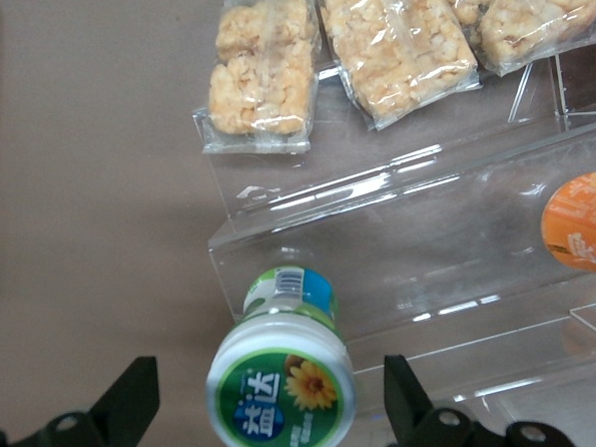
* **farther of the surface at (514, 135) and the surface at (86, 442):** the surface at (514, 135)
* **nearest to cam (the surface at (61, 371)|the surface at (534, 22)):** the surface at (534, 22)
* **the surface at (187, 308) distance from lens:** 31.4 centimeters
